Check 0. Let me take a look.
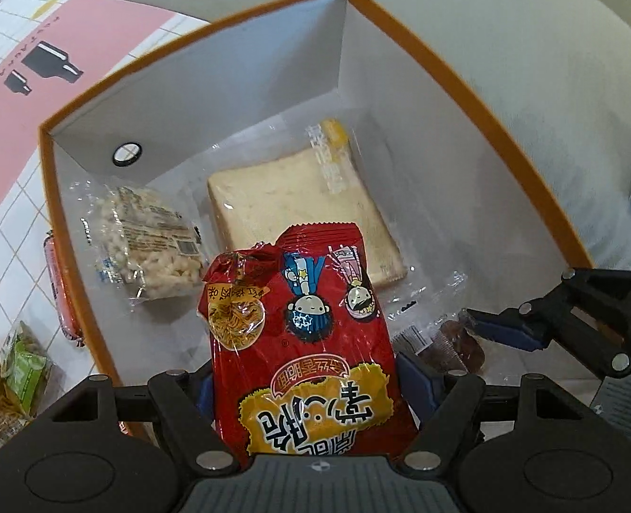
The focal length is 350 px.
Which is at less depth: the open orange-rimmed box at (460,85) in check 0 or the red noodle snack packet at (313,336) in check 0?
the red noodle snack packet
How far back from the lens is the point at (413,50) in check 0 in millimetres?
174 mm
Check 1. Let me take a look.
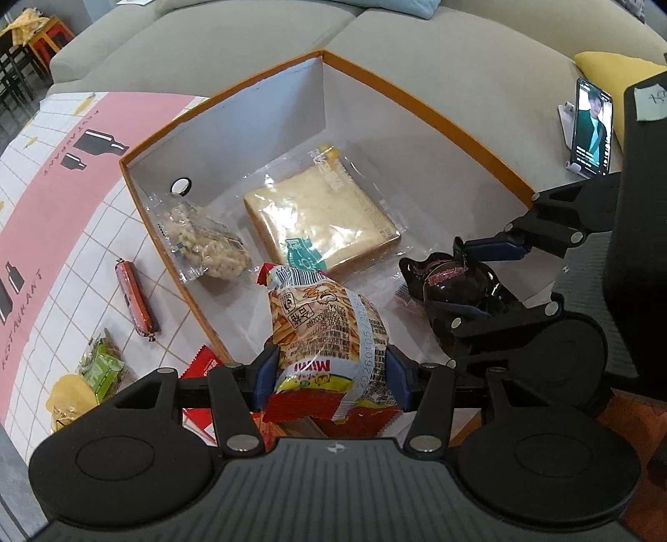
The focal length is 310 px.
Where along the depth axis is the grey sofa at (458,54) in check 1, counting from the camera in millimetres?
412 mm
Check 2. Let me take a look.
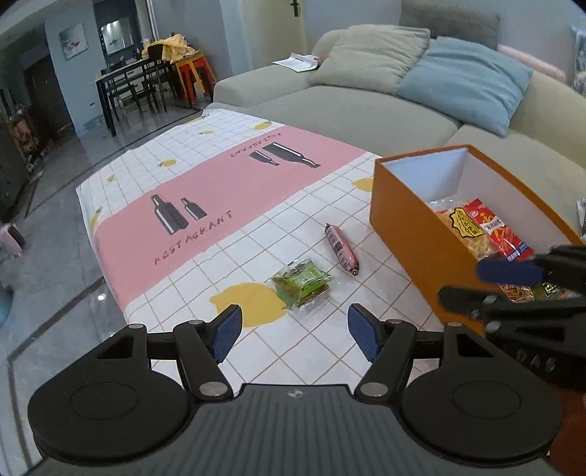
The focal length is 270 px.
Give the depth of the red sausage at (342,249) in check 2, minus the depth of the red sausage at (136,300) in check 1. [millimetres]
123 mm
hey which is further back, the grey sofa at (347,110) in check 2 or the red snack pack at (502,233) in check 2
the grey sofa
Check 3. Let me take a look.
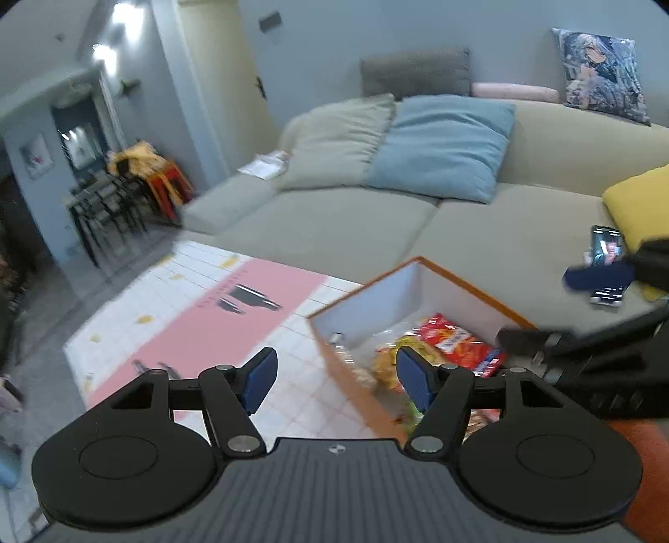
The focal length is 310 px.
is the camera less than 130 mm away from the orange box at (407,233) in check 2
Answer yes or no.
no
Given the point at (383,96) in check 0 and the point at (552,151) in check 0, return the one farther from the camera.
the point at (552,151) in check 0
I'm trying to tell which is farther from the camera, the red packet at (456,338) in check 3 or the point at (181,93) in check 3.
the point at (181,93) in check 3
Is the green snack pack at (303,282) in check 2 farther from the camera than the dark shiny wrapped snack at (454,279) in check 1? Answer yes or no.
yes
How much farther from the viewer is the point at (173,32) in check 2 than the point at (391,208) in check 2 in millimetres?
2113 mm
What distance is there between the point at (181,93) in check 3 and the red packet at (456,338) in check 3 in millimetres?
2778 mm
